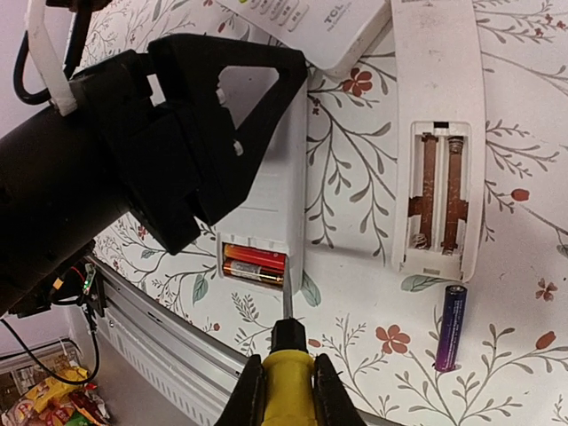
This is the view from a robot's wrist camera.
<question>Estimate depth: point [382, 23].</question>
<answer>0.120 meters</answer>
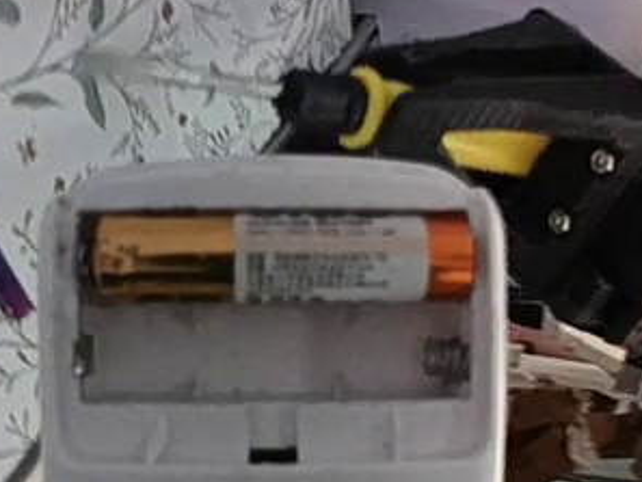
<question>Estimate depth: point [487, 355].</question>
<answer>0.082 meters</answer>
